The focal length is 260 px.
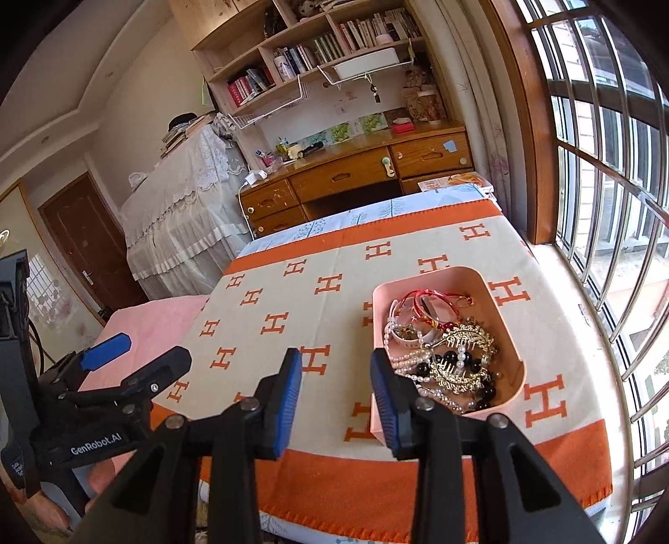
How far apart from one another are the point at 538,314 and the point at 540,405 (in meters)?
0.112

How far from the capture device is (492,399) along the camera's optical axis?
7.18 inches

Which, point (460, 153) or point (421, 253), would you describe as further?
point (460, 153)

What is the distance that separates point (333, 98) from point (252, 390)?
62.62 inches

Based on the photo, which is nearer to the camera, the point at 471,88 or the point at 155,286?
the point at 471,88

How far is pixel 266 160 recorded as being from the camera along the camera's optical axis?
4.775 feet

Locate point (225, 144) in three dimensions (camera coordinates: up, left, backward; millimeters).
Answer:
(849, 649, -1240)

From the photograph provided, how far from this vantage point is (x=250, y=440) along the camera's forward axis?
6.4cm

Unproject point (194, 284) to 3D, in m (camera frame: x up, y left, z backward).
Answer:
(0.028, 1.016, -1.644)

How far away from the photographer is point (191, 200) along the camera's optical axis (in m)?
1.318

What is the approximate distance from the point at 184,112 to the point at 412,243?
73.73 inches

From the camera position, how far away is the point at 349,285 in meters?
0.404

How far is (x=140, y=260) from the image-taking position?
1761 millimetres

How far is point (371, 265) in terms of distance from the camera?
0.422 metres

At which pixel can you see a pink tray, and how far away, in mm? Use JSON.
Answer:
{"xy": [508, 335], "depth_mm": 185}

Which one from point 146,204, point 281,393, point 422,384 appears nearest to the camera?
point 281,393

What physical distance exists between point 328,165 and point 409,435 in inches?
45.49

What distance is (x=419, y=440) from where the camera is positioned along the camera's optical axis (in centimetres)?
6.5
